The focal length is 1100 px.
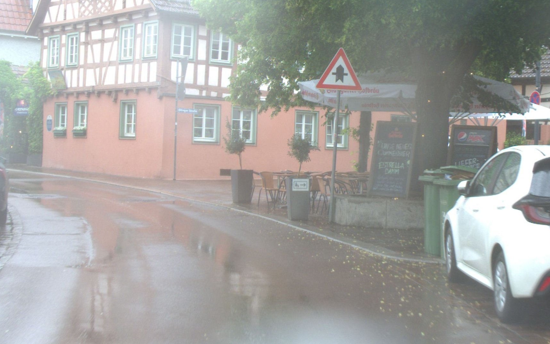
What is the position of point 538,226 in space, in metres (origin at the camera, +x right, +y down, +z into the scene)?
(2.10, 0.43, 8.84)

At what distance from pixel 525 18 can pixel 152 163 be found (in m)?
21.3

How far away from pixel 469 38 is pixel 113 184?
16.7 meters

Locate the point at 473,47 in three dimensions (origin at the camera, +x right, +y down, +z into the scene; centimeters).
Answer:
(340, -212, 1894)

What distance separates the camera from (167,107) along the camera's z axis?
3576 cm

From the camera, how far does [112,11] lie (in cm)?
3822

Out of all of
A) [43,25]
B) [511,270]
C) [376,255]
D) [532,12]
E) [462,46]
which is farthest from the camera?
[43,25]

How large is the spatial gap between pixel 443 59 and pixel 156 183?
14429mm

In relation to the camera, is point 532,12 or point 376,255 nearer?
point 376,255

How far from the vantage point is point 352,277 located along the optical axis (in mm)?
12159

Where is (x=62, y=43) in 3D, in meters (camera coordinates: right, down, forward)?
(-8.13, -4.88, 41.95)

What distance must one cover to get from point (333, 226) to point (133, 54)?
66.3 ft

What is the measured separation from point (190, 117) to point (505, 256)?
27.2 metres

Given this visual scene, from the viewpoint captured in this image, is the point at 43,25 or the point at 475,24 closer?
the point at 475,24

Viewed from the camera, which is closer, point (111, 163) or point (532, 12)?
point (532, 12)

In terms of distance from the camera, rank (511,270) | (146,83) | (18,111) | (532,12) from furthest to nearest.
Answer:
(18,111), (146,83), (532,12), (511,270)

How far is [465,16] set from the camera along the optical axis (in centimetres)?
1810

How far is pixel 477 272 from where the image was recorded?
10.9 meters

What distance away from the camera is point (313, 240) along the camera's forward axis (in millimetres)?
16596

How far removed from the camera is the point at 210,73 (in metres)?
36.3

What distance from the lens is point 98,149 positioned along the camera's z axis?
39516mm

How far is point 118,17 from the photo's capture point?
38190 mm

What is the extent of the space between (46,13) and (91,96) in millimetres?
12287
